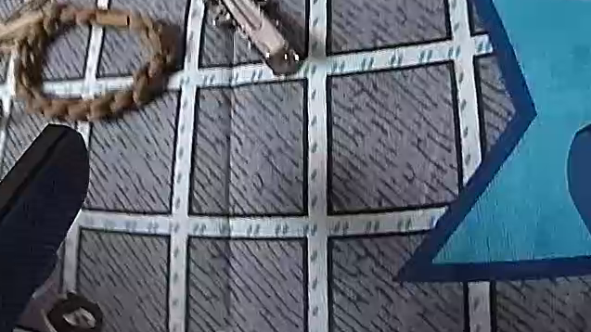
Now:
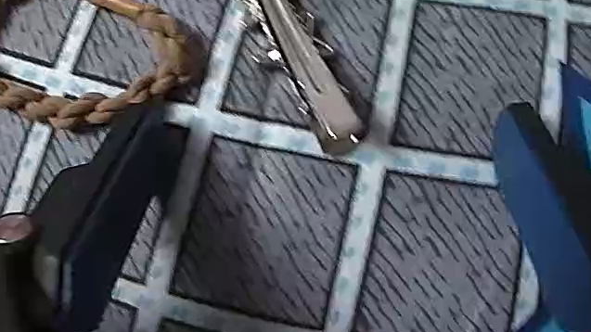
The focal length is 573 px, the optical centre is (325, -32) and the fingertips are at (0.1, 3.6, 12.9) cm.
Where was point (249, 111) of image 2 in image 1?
[220, 62]
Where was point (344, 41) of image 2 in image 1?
out of view
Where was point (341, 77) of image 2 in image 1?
[280, 17]
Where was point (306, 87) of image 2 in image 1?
[250, 33]
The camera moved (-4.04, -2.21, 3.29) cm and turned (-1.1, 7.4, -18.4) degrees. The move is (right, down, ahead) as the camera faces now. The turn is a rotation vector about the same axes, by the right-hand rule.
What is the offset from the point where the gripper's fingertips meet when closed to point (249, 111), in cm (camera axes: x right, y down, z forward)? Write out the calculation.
Same point in image 1: (220, 62)
Lens distortion: small
With the camera's turn undone = (220, 62) rotated by (1.1, -7.4, 18.4) degrees = (119, 3)
Parallax in x = 119 - 249 = -130 px
Pixels from centre = 119 - 325 = -206 px
Depth = (focal length * move right - pixels from centre * move ahead) / parallax = (573 * (-4.04) - (-206) * 3.29) / (-130) = (-2314.92 - (-677.74)) / (-130) = -1637.18 / (-130) = 12.6 cm
Right of the camera = (x - centre x) * depth / focal length = (249 - 325) * 12.6 / 573 = -1.7 cm
Down from the camera = (y - centre y) * depth / focal length = (111 - (-32)) * 12.6 / 573 = 3.1 cm
From the fingertips = (right, down, depth) - fingertips = (-1.7, 3.1, 12.6) - (0.1, 3.6, 12.9) = (-1.8, -0.5, -0.3) cm
Between the fingers? yes
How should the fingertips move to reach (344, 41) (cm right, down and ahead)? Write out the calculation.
Same point in image 1: out of view, so can't triangulate
Depth by eye: about 13.3 cm
Right of the camera = (x - centre x) * depth / focal length = (344 - 325) * 13.3 / 573 = 0.4 cm
Down from the camera = (y - centre y) * depth / focal length = (41 - (-32)) * 13.3 / 573 = 1.7 cm
From the fingertips = (right, down, depth) - fingertips = (0.4, 1.7, 13.3) - (0.1, 3.6, 12.9) = (0.3, -1.9, 0.4) cm
Between the fingers? maybe
